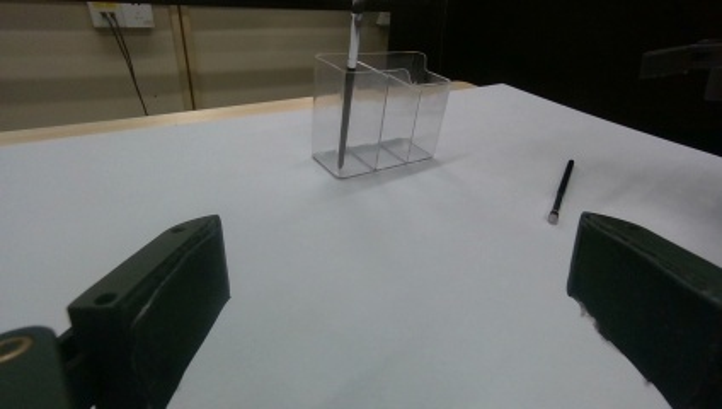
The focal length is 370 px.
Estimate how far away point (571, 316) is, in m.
0.24
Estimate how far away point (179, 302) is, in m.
0.07
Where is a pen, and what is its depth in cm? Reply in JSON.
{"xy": [552, 217], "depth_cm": 32.6}
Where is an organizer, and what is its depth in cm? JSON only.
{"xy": [399, 92], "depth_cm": 33.3}
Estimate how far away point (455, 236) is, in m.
0.30
